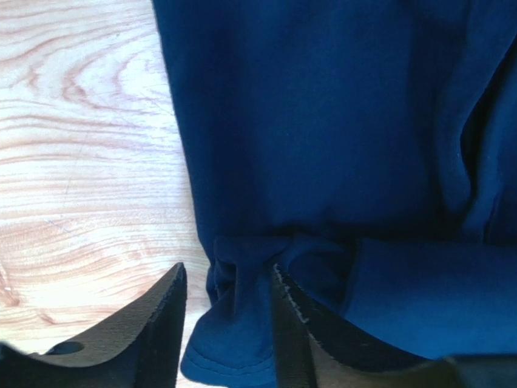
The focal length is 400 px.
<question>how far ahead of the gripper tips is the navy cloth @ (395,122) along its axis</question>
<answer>That'd be 3.9 cm.</answer>
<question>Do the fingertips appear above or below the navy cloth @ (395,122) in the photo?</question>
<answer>In the photo, the fingertips are below the navy cloth @ (395,122).</answer>
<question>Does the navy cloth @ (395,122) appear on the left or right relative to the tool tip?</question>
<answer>Confirmed: right.</answer>
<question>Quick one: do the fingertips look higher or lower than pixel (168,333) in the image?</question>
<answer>The fingertips are higher in the image.</answer>
